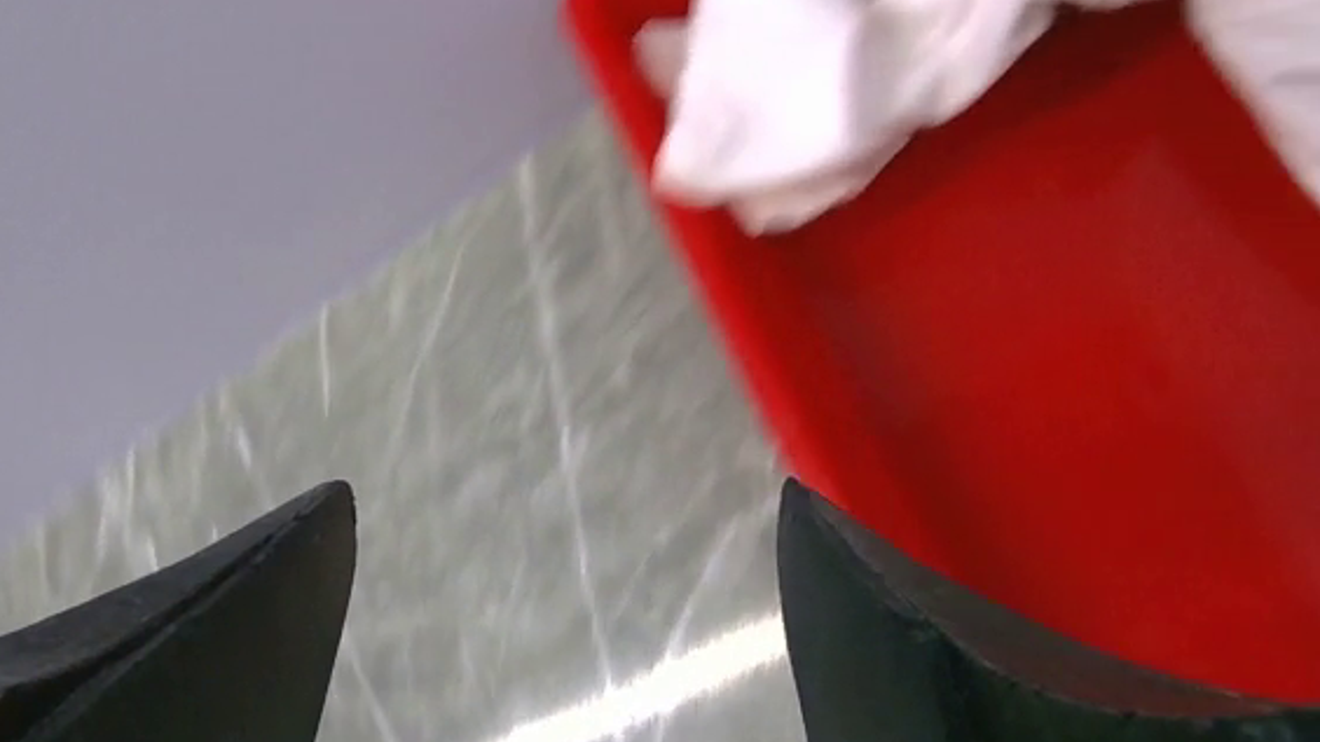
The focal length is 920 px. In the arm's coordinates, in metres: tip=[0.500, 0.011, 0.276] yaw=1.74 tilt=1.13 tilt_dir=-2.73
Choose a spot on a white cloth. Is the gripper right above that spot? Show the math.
White cloth: pixel (874, 17)
Where the gripper would land: (886, 549)
Gap right in the image ≈ 0.026 m
Gap up in the image ≈ 0.179 m
Image right, in the arm's axes = (cos(yaw), sin(yaw)) = (cos(1.74), sin(1.74)) = (-0.168, 0.986)
Image up, in the arm's axes = (-sin(yaw), cos(yaw)) = (-0.986, -0.168)
Move = gap right × image right + gap up × image up = 0.026 × (-0.168, 0.986) + 0.179 × (-0.986, -0.168) = (-0.181, -0.004) m
Target = tip + move = (0.500, 0.011) + (-0.181, -0.004) = (0.319, 0.007) m
Length of the move = √((-0.181)² + (-0.004)²) = 0.181 m
Lined up (within 0.02 m)? 0.181 ≥ 0.02, so no
